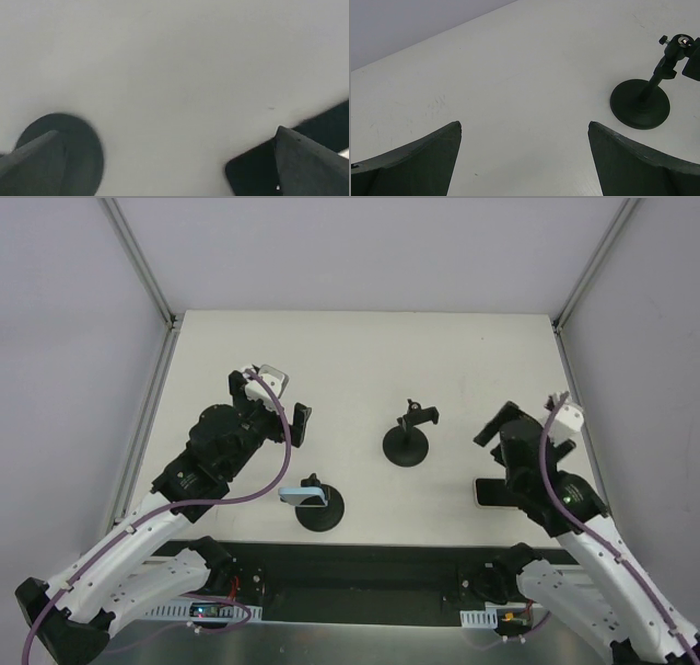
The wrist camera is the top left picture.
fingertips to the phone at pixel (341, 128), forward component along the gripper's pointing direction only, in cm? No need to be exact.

10 cm along the approach axis.

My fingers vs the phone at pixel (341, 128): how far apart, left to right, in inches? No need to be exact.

6 in right, approximately.

